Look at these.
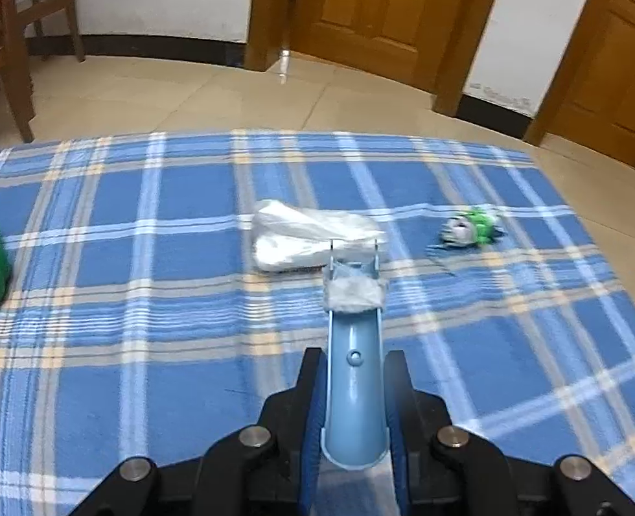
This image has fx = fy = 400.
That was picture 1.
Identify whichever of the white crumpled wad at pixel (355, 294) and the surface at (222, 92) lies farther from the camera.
The surface at (222, 92).

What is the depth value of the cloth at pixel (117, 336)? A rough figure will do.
About 7 inches.

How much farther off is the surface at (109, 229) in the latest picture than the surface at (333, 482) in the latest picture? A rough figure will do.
About 3 inches.

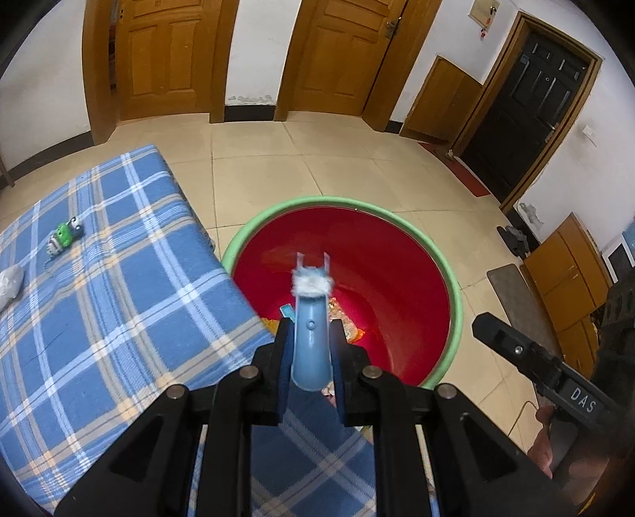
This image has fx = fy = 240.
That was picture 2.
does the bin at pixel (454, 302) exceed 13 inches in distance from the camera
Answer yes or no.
No.

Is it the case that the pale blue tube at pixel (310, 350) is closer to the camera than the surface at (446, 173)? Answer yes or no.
Yes.

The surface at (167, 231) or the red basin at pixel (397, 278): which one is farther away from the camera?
The red basin at pixel (397, 278).

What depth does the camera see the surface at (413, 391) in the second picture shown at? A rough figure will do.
About 3 inches.

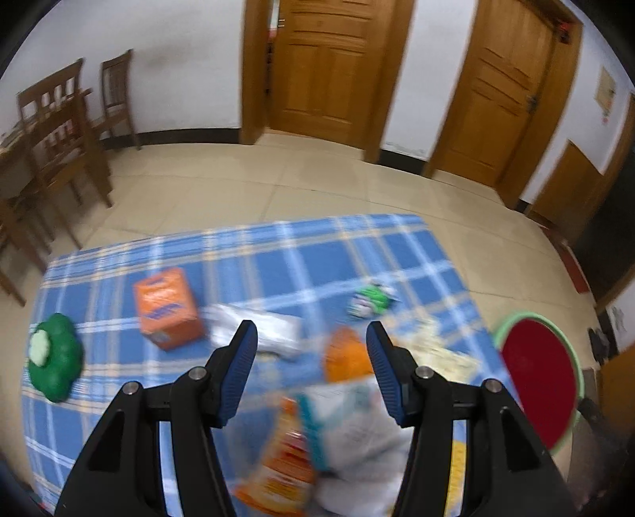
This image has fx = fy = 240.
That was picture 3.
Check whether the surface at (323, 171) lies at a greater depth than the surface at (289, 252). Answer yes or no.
Yes.

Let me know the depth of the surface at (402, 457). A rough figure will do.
About 4 inches.

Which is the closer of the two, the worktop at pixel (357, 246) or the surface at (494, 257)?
The worktop at pixel (357, 246).

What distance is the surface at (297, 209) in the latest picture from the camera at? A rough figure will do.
About 46 inches.

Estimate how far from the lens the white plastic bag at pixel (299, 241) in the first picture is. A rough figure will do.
About 8 inches.

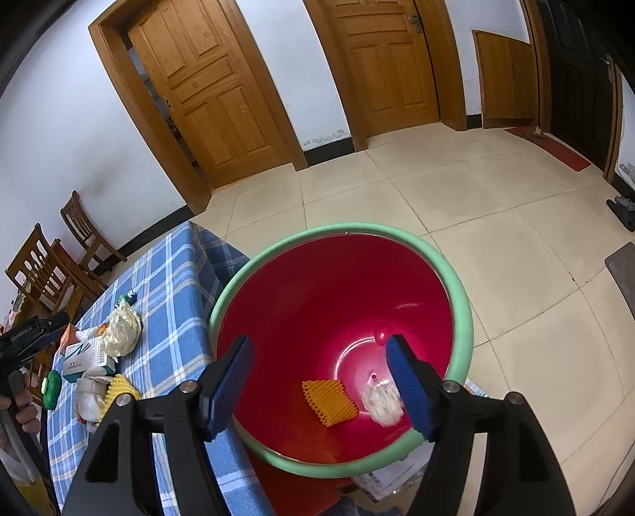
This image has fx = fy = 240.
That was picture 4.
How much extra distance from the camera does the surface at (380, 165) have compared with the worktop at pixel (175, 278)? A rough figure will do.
About 43 inches.

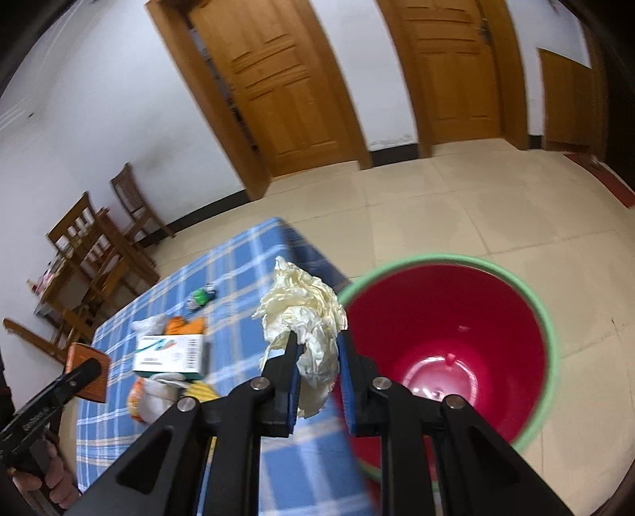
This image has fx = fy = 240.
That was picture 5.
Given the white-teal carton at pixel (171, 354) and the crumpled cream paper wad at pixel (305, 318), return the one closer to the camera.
The crumpled cream paper wad.

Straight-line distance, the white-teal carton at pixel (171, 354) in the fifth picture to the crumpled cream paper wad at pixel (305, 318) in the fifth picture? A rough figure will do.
About 8 inches.

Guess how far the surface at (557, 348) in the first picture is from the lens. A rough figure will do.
About 8 inches.

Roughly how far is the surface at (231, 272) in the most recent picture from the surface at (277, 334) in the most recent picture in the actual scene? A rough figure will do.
About 10 inches.

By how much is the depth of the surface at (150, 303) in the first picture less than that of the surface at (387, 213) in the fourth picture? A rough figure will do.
34 inches.

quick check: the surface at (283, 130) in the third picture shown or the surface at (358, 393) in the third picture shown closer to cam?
The surface at (358, 393) in the third picture shown.

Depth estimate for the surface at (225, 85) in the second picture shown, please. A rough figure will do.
About 46 inches.

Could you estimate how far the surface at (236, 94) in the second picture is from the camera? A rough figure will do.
About 49 inches.

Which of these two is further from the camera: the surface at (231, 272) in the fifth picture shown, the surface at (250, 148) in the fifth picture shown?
The surface at (250, 148) in the fifth picture shown.

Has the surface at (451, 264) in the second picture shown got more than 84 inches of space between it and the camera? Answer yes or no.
No.

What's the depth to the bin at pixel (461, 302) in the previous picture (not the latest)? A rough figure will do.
About 6 inches.

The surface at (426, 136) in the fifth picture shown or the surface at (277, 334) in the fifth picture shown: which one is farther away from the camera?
The surface at (426, 136) in the fifth picture shown.

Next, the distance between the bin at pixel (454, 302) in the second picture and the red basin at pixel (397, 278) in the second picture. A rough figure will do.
About 4 inches.

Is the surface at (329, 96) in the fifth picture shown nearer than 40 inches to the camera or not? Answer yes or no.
No.

